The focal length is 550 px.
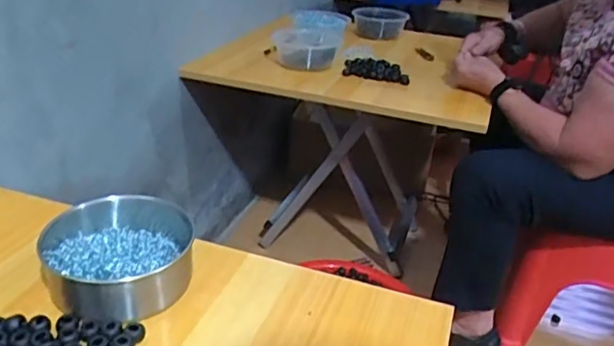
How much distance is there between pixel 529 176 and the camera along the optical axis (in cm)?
91.3

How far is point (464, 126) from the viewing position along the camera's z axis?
974mm

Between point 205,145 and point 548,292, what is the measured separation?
0.791m

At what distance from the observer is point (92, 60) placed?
0.856 metres

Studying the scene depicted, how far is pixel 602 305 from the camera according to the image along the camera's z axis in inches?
52.15

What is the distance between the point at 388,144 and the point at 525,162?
24.92 inches

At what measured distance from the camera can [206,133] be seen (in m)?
1.275

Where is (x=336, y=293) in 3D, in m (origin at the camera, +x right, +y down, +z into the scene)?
(0.028, 0.114, 0.526)

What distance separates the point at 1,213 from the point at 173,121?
0.547 m

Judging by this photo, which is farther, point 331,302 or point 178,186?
point 178,186

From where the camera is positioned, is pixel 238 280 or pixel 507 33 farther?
pixel 507 33

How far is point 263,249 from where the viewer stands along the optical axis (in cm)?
147.2

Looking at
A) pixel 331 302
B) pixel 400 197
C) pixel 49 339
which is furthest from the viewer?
pixel 400 197

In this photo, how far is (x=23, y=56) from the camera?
739 millimetres

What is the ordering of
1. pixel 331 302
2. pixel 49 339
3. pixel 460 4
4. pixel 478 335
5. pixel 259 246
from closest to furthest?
pixel 49 339 < pixel 331 302 < pixel 478 335 < pixel 259 246 < pixel 460 4

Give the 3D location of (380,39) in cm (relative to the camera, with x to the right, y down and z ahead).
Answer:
(18.9, -34.7, 143.6)

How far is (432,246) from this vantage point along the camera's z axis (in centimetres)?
149.4

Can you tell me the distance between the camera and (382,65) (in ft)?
3.932

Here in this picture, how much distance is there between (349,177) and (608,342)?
711mm

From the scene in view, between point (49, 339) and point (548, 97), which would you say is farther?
point (548, 97)

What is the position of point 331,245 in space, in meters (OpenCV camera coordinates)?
(0.067, 0.199, 1.525)

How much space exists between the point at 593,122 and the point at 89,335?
777mm

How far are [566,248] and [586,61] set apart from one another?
34.5 cm
